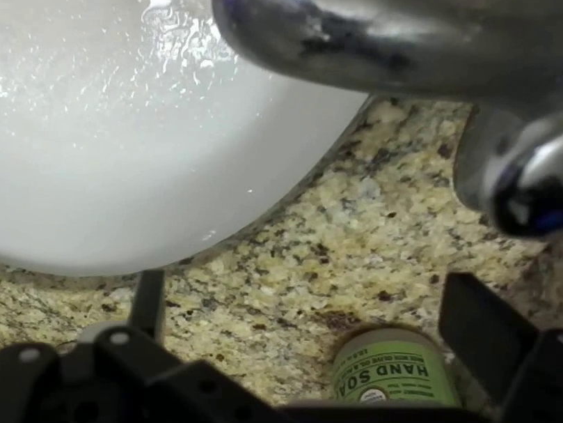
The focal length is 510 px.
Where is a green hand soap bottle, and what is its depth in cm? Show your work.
Location: (394, 369)
Endpoints: (331, 363), (449, 366)
Span in the image = √((449 - 331)² + (366 - 363)²) = 118 px
Real span ≈ 6.5 cm
Depth = focal length · real span / span in the image = 510 · 6.5 / 118 = 28.1 cm
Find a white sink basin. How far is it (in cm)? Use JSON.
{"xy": [57, 183], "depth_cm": 30.7}
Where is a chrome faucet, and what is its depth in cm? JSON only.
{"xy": [392, 37], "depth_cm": 13.4}
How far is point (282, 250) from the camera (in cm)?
27.8
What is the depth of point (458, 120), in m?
0.224
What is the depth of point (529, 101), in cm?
15.6
